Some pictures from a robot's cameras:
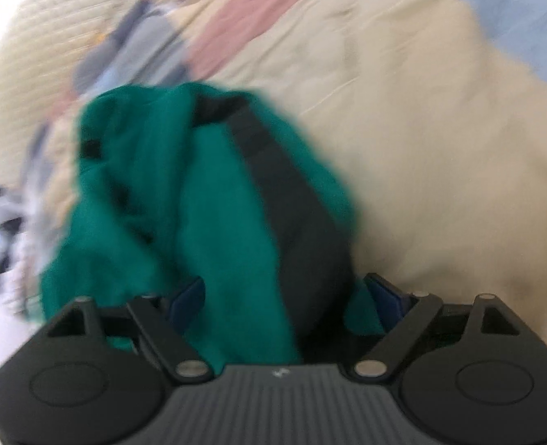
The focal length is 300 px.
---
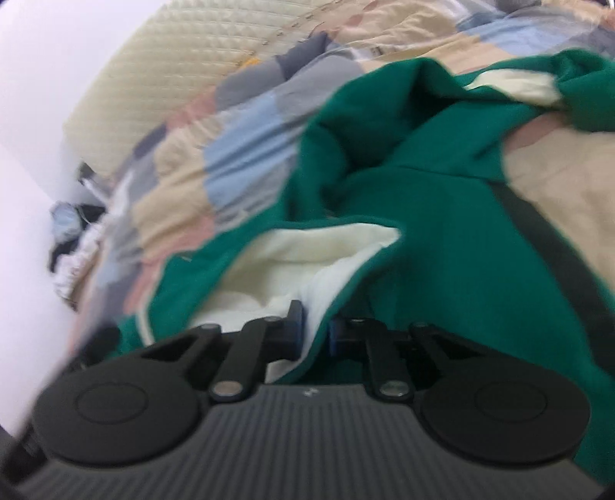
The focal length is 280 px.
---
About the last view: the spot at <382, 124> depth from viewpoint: 10 in
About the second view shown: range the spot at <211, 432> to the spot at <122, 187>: 39 in
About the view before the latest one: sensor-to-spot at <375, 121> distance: 7 in
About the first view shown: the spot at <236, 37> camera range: 14 in
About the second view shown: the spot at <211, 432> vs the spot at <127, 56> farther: the spot at <127, 56>
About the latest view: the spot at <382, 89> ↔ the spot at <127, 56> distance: 40 in
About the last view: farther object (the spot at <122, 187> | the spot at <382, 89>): the spot at <122, 187>
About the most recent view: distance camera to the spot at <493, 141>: 8 in
